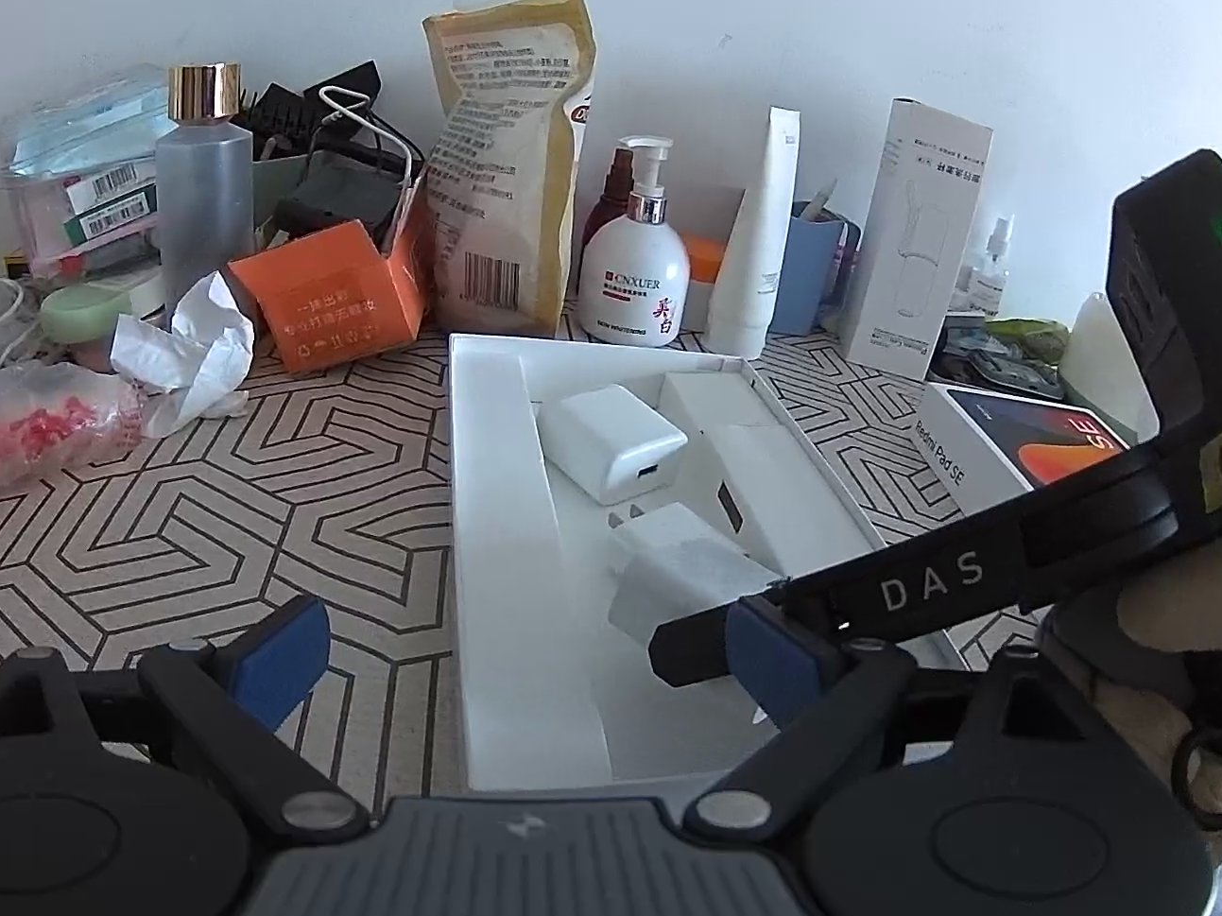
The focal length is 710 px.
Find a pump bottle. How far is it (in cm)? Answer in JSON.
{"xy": [636, 264], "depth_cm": 46.2}
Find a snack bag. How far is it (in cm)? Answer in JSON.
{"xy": [513, 160], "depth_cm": 37.4}
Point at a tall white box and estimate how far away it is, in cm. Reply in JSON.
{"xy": [915, 235], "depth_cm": 46.1}
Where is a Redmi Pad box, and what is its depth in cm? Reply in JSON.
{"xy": [1014, 443], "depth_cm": 34.9}
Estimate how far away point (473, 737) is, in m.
0.176
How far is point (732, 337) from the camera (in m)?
0.494
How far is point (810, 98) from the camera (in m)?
0.516
